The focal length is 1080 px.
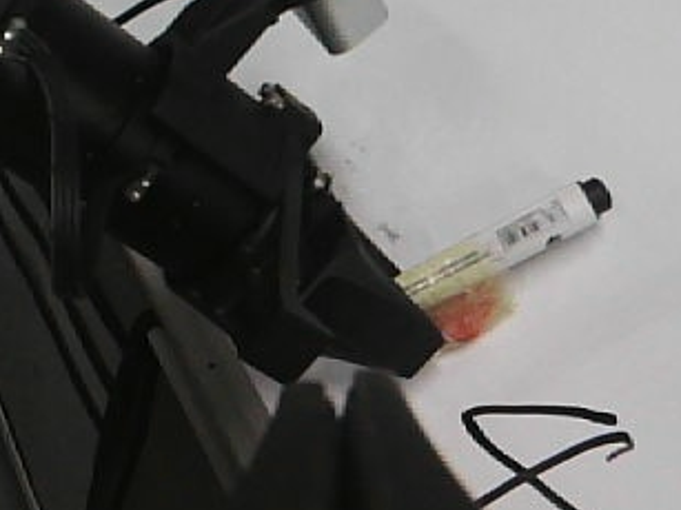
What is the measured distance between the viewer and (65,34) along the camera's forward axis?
291mm

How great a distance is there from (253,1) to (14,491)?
112.1 centimetres

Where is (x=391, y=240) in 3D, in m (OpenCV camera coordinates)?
(0.020, -0.006, 0.425)

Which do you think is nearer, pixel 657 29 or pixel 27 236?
pixel 657 29

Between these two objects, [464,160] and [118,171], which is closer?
[118,171]

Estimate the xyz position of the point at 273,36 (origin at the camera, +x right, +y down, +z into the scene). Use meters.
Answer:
(-0.030, -0.099, 0.487)

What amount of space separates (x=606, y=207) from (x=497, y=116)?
0.203 feet

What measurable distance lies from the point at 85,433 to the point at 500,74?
15.74 inches

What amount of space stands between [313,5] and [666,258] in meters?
0.156

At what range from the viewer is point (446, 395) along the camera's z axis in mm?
394

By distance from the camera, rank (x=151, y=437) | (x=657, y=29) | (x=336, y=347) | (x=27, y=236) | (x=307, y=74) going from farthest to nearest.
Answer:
(x=27, y=236)
(x=151, y=437)
(x=307, y=74)
(x=657, y=29)
(x=336, y=347)

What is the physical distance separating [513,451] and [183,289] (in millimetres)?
126

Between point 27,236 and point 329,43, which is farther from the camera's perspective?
point 27,236

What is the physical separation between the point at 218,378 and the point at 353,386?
32.5cm

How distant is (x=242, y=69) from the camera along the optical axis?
48.7cm

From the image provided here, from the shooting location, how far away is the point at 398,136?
44.2 centimetres

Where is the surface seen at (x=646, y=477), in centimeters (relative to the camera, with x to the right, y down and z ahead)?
(9.8, 7.1, 35.6)

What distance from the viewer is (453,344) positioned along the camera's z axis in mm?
400

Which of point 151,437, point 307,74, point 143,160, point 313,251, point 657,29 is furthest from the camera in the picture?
point 151,437

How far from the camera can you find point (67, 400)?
725mm

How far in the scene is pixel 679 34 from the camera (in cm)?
40.7

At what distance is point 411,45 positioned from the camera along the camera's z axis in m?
0.456

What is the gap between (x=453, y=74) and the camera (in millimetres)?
443
